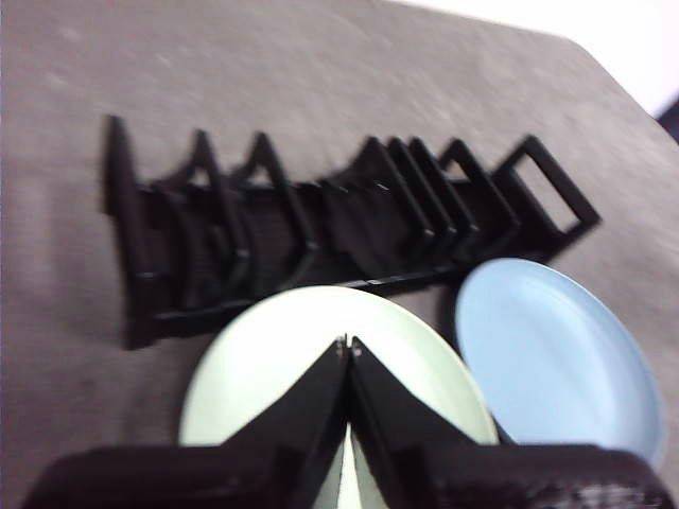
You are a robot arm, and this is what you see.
**Is the fingertip distance to the green plate located at x=273, y=354 shorter than 30cm?**
Yes

